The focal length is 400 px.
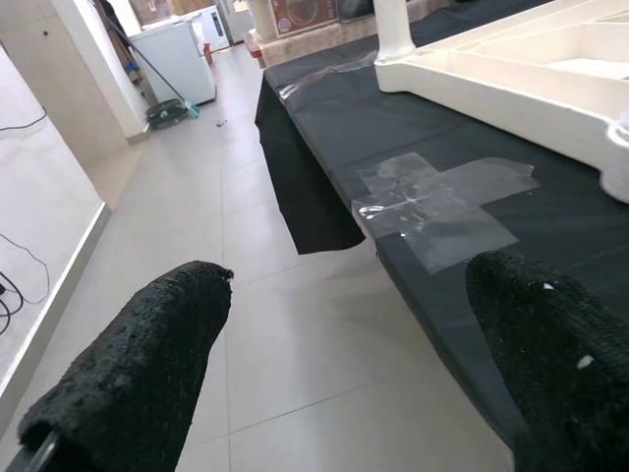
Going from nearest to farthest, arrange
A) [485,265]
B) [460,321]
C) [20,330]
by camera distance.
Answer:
[485,265]
[460,321]
[20,330]

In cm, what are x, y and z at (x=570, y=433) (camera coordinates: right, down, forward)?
(4.1, 3.1, 6.5)

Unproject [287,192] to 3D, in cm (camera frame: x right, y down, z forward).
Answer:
(-6.6, -10.1, 90.1)

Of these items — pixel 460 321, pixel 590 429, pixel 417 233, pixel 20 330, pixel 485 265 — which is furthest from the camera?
pixel 20 330

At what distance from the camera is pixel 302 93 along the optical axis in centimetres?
55.8

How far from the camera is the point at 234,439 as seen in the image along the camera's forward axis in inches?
35.60

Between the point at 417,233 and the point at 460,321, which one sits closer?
the point at 460,321

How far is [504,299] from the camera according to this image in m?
0.09

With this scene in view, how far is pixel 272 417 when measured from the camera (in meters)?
0.92

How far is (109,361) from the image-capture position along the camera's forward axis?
0.06 metres

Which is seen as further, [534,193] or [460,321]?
[534,193]

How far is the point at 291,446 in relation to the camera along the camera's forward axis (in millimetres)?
857

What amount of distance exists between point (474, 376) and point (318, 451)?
77.8 centimetres

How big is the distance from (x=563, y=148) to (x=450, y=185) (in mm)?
75

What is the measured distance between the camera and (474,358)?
167mm

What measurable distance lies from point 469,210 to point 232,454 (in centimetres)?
83.9

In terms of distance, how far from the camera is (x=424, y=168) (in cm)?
31.1

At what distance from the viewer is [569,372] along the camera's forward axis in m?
0.07

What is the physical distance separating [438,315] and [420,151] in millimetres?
181

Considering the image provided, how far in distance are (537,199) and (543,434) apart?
0.20 m

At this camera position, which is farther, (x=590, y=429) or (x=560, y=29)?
(x=560, y=29)

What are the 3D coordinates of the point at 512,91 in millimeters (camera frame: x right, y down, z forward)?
(142, -106, 293)

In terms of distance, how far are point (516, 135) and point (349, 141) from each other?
146 mm
